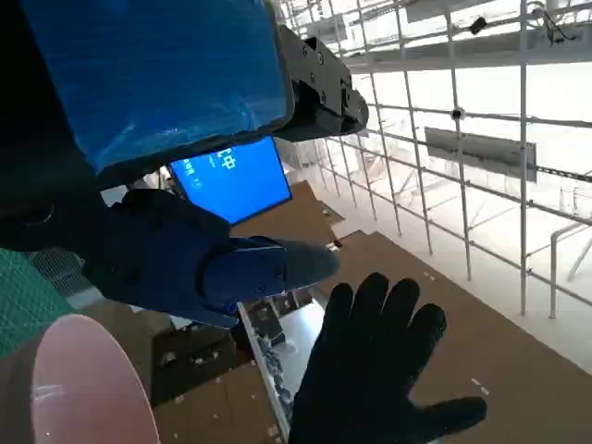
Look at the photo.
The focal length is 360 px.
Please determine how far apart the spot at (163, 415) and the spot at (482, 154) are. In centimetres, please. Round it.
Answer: 344 cm
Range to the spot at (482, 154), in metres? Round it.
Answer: 3.44 m
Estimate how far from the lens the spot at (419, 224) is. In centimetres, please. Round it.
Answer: 429 cm
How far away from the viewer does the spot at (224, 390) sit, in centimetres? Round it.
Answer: 245 cm
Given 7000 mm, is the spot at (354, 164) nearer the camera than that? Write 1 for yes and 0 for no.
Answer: 1
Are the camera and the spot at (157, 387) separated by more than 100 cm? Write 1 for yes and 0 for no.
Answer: 1
